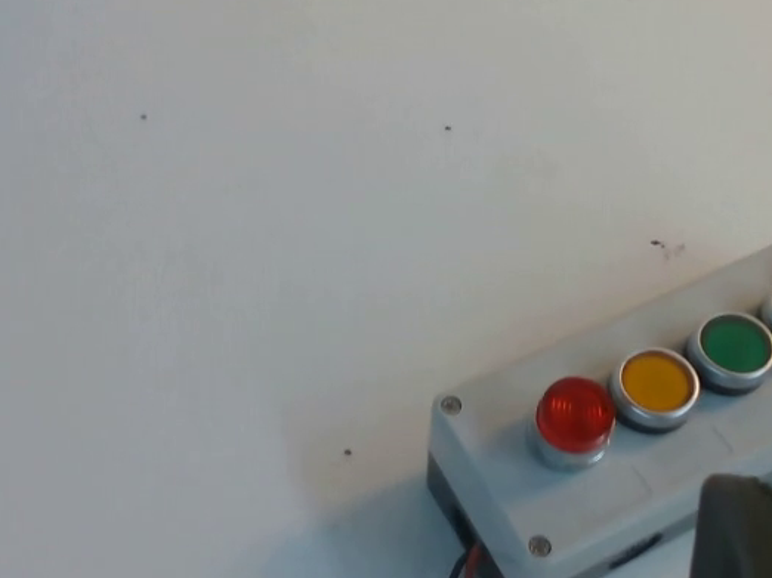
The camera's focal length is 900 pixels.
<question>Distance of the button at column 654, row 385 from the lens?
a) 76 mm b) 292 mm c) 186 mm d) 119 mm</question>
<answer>b) 292 mm</answer>
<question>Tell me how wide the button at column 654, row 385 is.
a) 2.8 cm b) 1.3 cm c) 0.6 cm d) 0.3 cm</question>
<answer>a) 2.8 cm</answer>
